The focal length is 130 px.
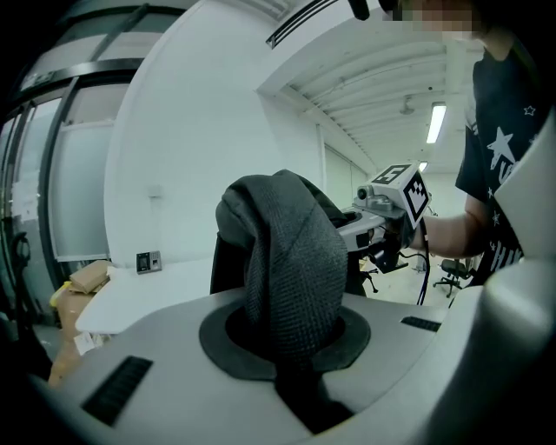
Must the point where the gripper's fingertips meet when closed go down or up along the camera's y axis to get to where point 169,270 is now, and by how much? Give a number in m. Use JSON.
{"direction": "down", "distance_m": 0.260}

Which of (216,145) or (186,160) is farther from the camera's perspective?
(216,145)

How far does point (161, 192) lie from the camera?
72.7cm

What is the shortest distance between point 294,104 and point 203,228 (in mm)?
1841

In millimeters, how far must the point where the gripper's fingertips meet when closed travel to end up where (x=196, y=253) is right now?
1056

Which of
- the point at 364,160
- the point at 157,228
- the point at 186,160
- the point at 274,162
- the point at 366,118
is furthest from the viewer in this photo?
the point at 364,160

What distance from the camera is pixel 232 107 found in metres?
0.971

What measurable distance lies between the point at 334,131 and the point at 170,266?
291.7 centimetres

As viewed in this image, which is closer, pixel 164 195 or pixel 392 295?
pixel 164 195

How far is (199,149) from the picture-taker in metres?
0.868

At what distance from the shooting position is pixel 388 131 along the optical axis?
6.098ft

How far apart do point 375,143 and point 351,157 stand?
71.2cm

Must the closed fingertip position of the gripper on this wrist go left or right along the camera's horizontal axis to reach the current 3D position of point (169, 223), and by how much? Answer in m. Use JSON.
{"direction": "left", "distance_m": 0.795}

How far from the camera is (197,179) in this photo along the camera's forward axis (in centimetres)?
89.1

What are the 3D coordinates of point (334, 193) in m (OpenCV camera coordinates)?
(1.141, -0.573, 2.539)

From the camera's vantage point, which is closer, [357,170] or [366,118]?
[366,118]

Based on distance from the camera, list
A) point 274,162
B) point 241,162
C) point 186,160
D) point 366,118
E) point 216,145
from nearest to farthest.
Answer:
1. point 186,160
2. point 216,145
3. point 241,162
4. point 274,162
5. point 366,118

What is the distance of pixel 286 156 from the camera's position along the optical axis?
1452mm

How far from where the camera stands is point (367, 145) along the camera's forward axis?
2.651 m

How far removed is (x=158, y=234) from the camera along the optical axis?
73.1cm

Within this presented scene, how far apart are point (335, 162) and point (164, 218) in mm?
2972

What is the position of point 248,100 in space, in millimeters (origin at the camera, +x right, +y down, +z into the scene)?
(-316, -1262, 1059)

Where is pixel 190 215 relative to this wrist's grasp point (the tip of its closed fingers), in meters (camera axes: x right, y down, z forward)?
(-0.677, -0.100, 0.770)

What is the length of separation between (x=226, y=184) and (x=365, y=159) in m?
4.093

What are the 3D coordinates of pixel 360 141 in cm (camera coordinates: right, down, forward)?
(190.5, -189.0, 252.0)

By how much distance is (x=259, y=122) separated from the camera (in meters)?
1.177

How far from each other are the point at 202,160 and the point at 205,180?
164 mm
